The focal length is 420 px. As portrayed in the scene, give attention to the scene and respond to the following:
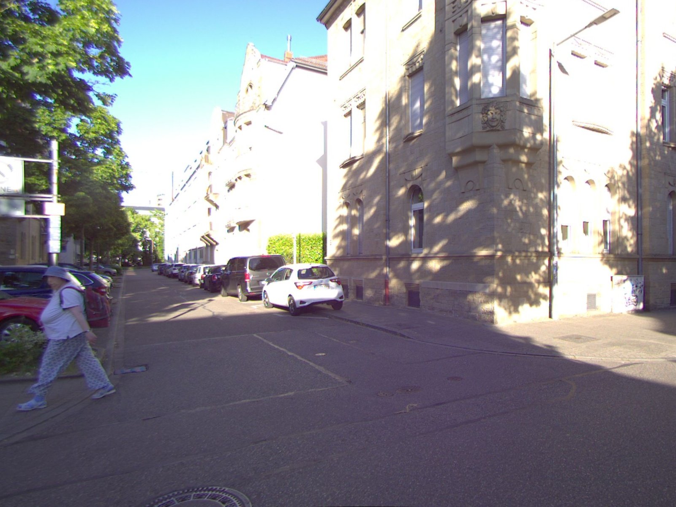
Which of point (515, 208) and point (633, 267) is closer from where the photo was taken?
point (515, 208)

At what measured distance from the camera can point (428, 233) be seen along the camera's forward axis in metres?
12.2

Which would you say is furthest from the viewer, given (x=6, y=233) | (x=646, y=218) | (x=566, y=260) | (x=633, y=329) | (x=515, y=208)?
(x=6, y=233)

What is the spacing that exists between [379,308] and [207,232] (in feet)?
114

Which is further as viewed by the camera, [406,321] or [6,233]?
[6,233]

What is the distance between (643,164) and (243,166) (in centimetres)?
2356

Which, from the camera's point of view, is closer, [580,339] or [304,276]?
[580,339]

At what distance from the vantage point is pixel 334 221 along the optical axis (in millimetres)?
17542

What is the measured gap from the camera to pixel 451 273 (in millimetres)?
11269

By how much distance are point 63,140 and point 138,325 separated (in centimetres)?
999

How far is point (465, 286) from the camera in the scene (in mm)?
10685

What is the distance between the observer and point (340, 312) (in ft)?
40.0

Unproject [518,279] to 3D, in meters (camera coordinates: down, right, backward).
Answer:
(0.65, 4.66, -10.42)

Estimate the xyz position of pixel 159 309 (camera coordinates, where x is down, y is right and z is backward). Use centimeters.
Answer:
(183, -613, -1477)

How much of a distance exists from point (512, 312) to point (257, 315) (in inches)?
280

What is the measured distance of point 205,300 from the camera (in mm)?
17160

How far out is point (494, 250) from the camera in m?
9.90

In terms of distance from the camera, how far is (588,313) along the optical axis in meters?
11.1

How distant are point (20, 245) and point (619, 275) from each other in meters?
41.9

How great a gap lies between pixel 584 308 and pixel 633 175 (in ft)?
15.9

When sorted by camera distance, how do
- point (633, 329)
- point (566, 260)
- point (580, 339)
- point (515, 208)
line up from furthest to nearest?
1. point (566, 260)
2. point (515, 208)
3. point (633, 329)
4. point (580, 339)

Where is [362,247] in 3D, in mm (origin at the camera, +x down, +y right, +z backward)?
(-195, 925, -15355)

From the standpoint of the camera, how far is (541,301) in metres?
10.7
